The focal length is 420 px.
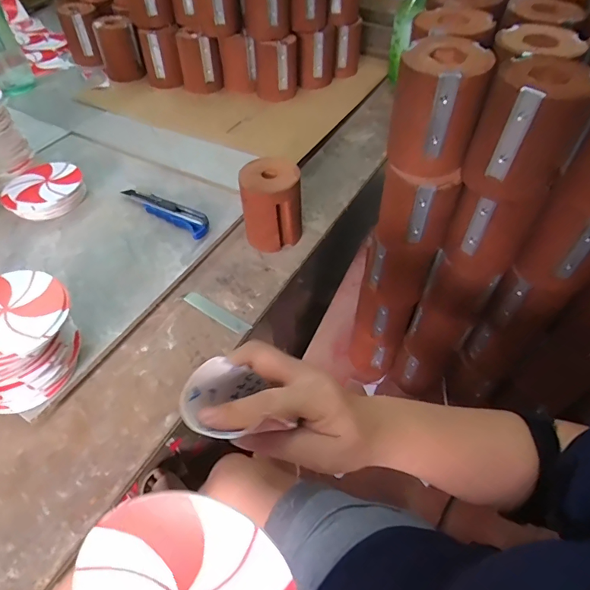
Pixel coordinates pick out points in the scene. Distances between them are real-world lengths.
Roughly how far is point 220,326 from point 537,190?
358 mm

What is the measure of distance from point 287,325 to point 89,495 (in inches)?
28.42

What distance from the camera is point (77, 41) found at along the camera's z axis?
902mm

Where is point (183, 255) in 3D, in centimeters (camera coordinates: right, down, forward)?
(-14.7, -5.3, 56.0)

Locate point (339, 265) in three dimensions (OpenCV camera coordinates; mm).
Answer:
(138, -91, 1318)

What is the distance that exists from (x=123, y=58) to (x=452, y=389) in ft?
2.878

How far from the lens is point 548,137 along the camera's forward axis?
35.3 cm

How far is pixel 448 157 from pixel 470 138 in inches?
0.91

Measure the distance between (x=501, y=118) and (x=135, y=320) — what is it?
1.400 feet

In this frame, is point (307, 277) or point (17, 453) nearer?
point (17, 453)

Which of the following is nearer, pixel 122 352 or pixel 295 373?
pixel 295 373

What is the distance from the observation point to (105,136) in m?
0.774

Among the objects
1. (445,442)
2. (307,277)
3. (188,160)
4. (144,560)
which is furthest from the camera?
(307,277)

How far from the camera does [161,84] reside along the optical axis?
2.819 ft

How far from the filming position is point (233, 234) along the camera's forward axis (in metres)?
0.594

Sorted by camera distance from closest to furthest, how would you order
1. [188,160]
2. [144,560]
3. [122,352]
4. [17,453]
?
[144,560] < [17,453] < [122,352] < [188,160]

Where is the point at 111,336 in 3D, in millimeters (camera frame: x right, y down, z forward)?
(-207, 47, 477)

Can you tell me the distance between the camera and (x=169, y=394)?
45.3 centimetres

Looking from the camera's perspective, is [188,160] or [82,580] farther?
[188,160]

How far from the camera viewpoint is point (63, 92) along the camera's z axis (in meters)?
0.858

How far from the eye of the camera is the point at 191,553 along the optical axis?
7.31 inches

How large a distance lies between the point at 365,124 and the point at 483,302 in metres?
0.438

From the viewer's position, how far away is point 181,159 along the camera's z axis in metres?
0.685
